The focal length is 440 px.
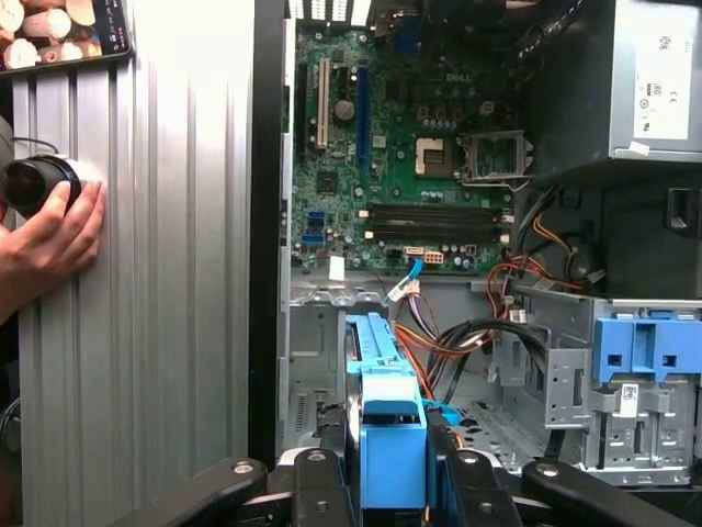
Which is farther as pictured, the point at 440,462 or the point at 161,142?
the point at 161,142

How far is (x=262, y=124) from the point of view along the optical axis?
0.931ft

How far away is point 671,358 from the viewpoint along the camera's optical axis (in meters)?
0.32

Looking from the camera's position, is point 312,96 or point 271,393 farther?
point 312,96

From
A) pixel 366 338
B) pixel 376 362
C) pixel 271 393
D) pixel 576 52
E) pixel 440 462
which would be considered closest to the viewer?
pixel 440 462

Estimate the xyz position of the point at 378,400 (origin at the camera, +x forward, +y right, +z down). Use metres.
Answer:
(0.139, 0.009, 0.042)

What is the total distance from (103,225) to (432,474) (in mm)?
437

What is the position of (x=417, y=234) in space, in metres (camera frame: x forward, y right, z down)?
(0.449, 0.069, -0.036)

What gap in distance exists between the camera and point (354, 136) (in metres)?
0.44

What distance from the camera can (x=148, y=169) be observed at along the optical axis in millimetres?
447

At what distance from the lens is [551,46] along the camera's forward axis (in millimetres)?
402

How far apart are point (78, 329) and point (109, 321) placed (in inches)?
1.44

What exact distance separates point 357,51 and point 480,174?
0.587 feet

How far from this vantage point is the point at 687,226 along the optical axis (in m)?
0.33

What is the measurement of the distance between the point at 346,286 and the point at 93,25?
0.36m

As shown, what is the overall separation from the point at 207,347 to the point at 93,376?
12.2cm

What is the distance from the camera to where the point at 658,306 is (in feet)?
1.06

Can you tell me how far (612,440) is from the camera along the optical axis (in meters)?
0.33

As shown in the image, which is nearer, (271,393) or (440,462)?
(440,462)

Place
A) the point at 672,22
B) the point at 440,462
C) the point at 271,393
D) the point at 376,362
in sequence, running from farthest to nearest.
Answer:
the point at 672,22
the point at 271,393
the point at 376,362
the point at 440,462

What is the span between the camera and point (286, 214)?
0.29 m

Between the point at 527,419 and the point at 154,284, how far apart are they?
0.40m

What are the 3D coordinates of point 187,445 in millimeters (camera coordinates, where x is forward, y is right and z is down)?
(463, -176, 189)
